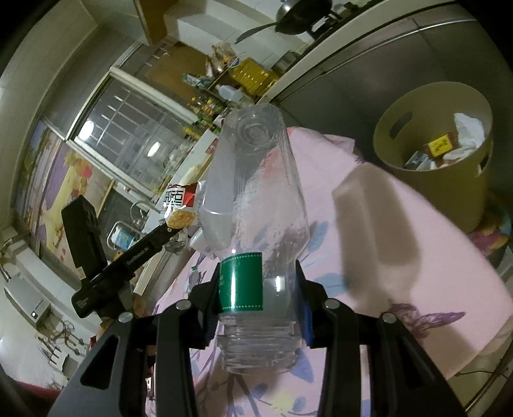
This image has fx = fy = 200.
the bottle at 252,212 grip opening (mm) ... 56
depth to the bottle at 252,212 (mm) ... 104
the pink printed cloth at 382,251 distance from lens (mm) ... 149
